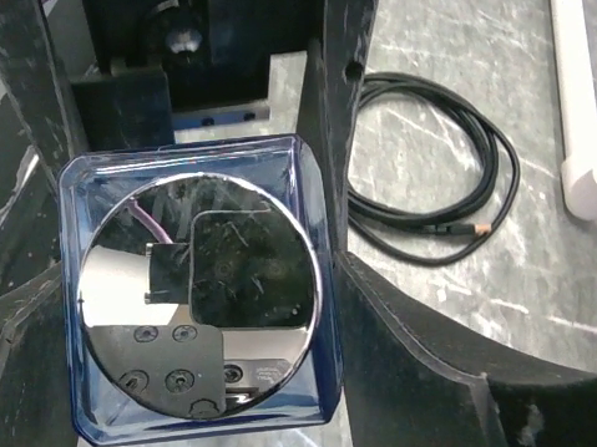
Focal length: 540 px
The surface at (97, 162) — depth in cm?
11.8 cm.

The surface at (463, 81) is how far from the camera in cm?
49.6 cm.

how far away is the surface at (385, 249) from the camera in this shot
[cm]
41.2 cm.

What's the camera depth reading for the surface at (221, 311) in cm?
11.1 cm.

